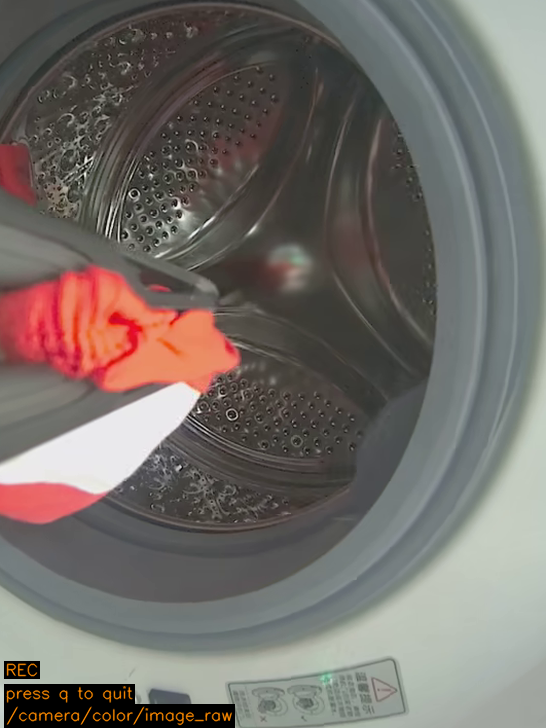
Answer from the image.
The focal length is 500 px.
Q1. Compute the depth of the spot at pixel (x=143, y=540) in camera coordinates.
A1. 269 millimetres

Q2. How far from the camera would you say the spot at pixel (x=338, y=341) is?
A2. 516 millimetres

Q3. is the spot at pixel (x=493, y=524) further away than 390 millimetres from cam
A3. Nope

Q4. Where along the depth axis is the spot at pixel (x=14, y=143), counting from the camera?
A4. 285 millimetres

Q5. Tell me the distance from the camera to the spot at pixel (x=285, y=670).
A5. 216 millimetres

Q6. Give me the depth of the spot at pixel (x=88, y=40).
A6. 245 millimetres

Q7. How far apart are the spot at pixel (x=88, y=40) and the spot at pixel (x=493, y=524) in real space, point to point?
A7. 293 millimetres

